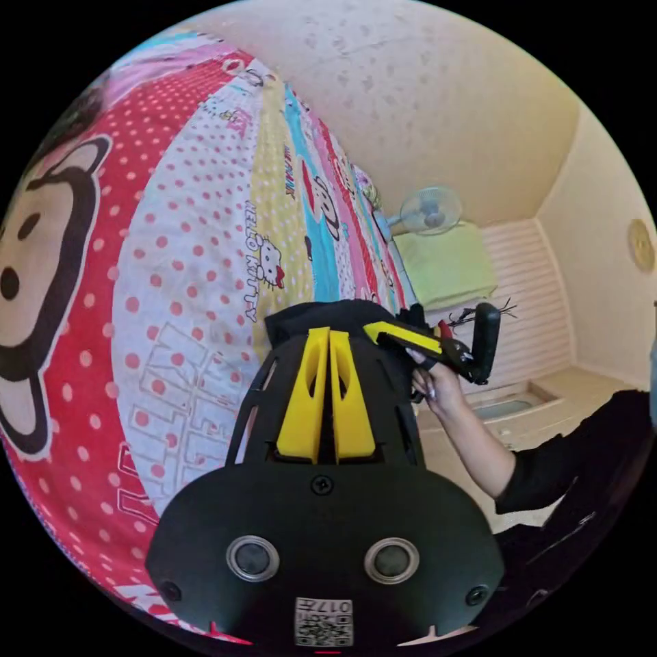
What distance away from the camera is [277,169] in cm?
24.9

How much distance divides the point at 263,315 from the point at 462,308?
7.540ft

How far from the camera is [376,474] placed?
0.158ft

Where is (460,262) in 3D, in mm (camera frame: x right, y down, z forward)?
(1395, -780, 1703)

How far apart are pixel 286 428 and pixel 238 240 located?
0.179 m

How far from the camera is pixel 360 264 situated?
0.572 meters

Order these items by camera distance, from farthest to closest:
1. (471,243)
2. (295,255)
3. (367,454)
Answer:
(471,243) > (295,255) > (367,454)

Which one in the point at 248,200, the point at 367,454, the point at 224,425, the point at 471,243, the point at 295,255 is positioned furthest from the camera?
the point at 471,243

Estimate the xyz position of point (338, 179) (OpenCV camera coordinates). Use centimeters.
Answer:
(3.3, -63.3, 63.5)

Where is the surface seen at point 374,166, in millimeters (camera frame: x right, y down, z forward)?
(303, -1171, 1017)

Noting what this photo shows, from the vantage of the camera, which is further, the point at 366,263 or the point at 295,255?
the point at 366,263

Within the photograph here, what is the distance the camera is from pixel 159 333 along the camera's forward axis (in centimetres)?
9.4

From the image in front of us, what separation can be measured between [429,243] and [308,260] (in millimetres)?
2067

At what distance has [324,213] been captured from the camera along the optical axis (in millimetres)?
393

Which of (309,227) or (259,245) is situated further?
(309,227)

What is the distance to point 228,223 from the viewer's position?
0.514 ft

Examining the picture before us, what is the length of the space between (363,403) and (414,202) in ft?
4.879

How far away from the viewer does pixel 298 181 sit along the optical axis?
0.304m

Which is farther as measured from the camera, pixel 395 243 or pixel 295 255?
pixel 395 243

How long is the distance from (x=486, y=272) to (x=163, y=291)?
2.444 metres

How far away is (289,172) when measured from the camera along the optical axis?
11.07 inches

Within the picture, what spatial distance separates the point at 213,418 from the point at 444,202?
1.557 meters

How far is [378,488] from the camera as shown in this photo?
1.75 inches
